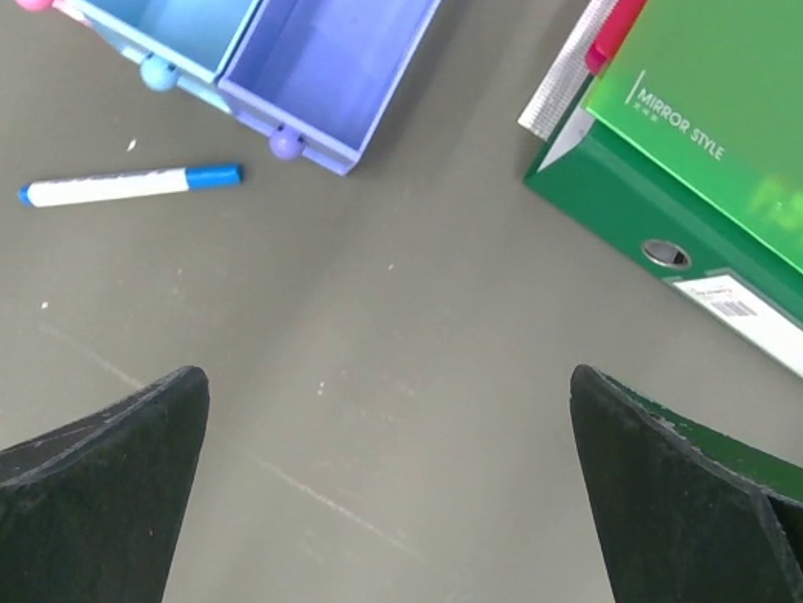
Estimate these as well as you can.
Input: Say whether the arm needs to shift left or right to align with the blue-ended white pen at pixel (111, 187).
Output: Left, judging by the image.
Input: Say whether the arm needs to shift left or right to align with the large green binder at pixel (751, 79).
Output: Right, judging by the image.
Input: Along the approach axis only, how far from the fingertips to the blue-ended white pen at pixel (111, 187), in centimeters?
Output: Approximately 19.0 centimeters.
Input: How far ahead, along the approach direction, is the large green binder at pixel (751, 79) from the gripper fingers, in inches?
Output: Estimated 8.2 inches.
